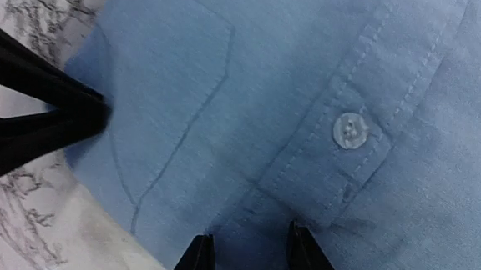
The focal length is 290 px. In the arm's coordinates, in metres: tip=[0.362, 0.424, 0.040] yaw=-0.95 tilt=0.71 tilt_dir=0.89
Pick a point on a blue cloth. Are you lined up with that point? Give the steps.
Blue cloth: pixel (263, 22)
Going straight down, the gripper lands at: (262, 230)
Gap right in the image ~ 0.004 m
Gap up in the image ~ 0.100 m
Image right, in the arm's axes = (cos(yaw), sin(yaw)) = (cos(-0.95), sin(-0.95)) = (0.582, -0.813)
Image up, in the arm's axes = (-sin(yaw), cos(yaw)) = (0.813, 0.582)
Move = gap right * image right + gap up * image up = 0.004 * (0.582, -0.813) + 0.100 * (0.813, 0.582) = (0.084, 0.055) m
Goal = tip + move = (0.362, 0.424) + (0.084, 0.055) = (0.446, 0.479) m
Distance to move = sqrt(0.084**2 + 0.055**2) = 0.100 m
Lined up (within 0.02 m)? 0.100 >= 0.02, so no
